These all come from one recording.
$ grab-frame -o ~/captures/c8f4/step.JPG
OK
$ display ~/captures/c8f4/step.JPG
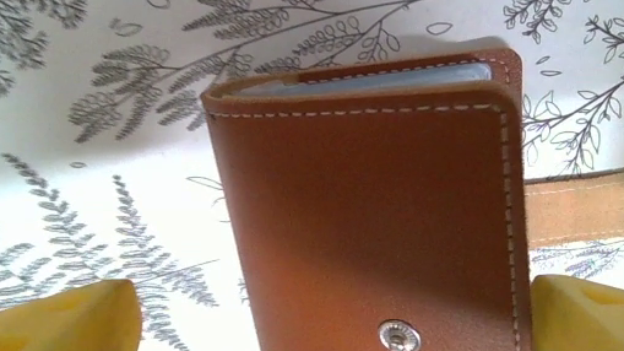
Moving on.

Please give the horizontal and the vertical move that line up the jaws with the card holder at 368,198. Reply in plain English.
Just 0.6 cm right and 2.3 cm up.
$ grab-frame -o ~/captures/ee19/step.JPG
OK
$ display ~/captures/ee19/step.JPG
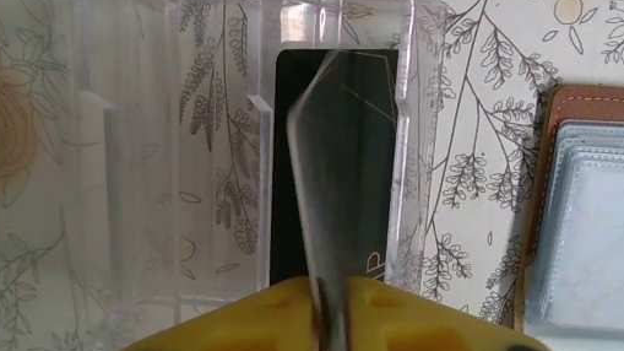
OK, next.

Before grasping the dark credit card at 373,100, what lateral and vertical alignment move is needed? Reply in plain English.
The move is 1.0 cm right and 2.7 cm up.
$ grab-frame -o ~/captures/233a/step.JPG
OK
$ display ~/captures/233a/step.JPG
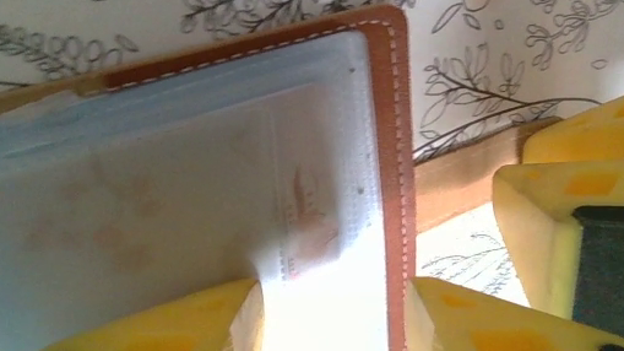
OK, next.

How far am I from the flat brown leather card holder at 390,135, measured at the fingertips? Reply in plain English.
About 3.6 cm.
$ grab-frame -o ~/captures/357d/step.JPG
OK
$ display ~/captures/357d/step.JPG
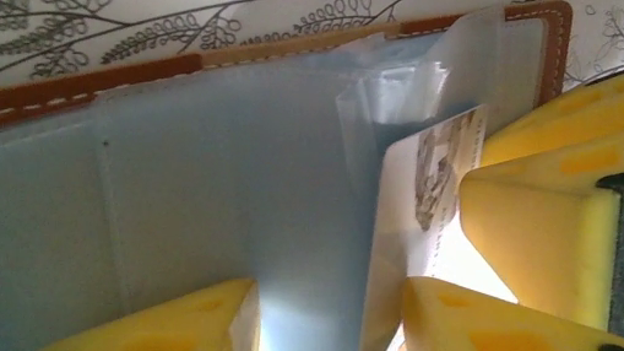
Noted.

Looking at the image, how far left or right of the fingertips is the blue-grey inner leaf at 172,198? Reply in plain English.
Maybe 2.6 cm left.
